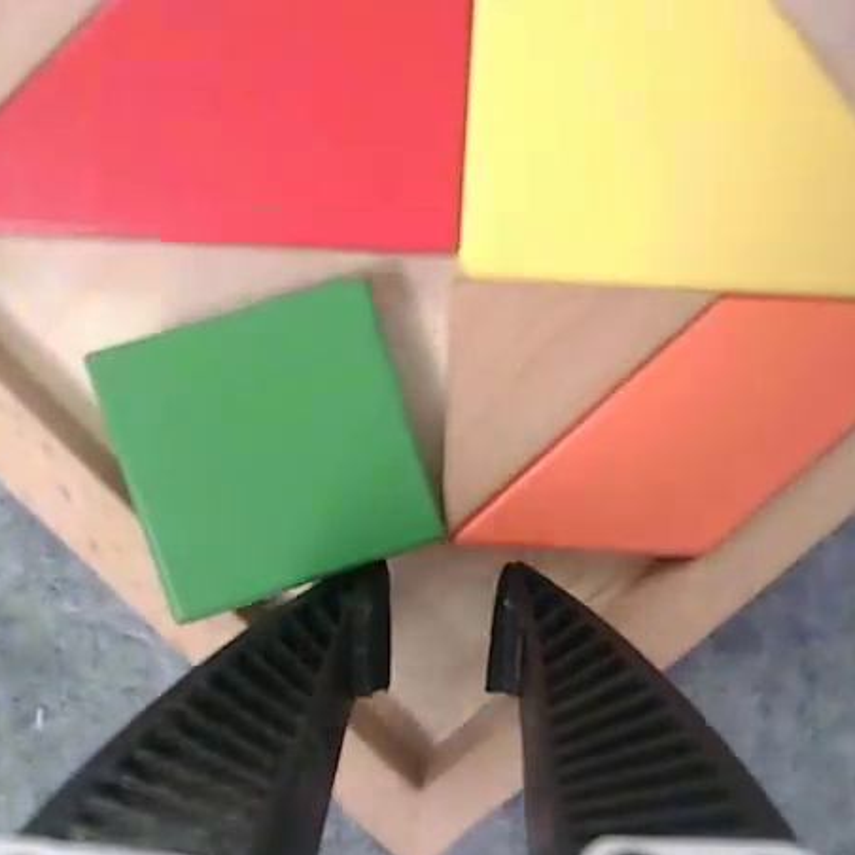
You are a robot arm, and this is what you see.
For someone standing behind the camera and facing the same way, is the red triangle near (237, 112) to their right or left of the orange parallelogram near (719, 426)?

left

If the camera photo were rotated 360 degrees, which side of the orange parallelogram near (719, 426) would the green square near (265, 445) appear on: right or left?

left

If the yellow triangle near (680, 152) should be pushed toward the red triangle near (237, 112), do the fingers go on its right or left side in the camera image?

right

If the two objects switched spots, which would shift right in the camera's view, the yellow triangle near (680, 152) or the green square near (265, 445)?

the green square

